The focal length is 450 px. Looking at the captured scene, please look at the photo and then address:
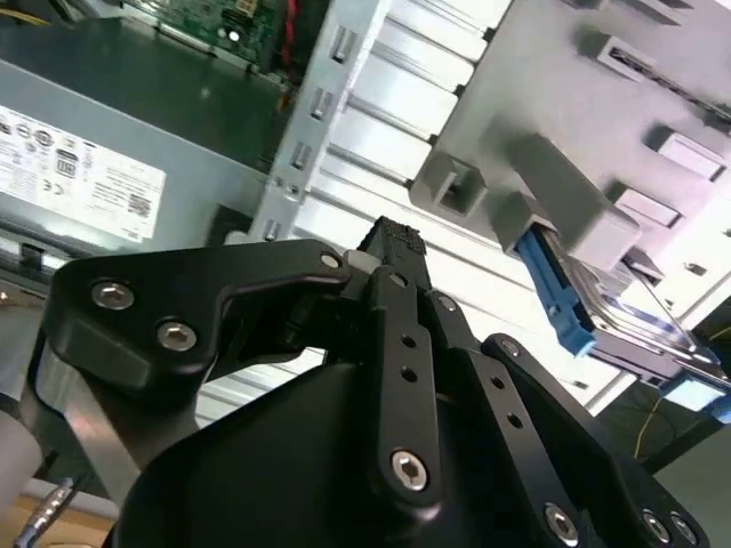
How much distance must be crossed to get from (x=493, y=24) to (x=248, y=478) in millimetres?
323

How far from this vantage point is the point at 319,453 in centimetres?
7.1

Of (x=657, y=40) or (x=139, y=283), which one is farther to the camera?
(x=657, y=40)

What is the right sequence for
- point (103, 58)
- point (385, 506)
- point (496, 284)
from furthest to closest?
1. point (496, 284)
2. point (103, 58)
3. point (385, 506)

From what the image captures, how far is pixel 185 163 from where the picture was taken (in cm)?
19.8

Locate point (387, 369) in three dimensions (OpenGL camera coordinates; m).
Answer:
(0.004, -0.018, -0.084)

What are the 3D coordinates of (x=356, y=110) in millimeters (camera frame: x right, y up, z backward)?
(-5, 119, -334)

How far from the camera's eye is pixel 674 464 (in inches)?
68.82

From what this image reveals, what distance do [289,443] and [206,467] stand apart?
0.014m

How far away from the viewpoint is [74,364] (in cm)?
7.0

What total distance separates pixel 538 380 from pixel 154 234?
0.605 feet

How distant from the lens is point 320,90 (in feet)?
0.544

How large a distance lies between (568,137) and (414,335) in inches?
11.58

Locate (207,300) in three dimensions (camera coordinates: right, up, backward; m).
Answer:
(-0.029, -0.006, -0.083)

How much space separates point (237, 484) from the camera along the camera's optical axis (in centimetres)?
6.0

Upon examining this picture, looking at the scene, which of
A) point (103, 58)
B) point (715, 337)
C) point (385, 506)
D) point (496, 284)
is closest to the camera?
point (385, 506)

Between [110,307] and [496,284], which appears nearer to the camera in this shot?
[110,307]

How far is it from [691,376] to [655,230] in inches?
6.11

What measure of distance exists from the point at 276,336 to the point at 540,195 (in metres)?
0.236

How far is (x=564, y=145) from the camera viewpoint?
1.099 ft

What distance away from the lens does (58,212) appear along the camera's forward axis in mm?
213

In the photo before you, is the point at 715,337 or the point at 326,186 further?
the point at 715,337

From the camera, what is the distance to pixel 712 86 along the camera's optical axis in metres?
0.308
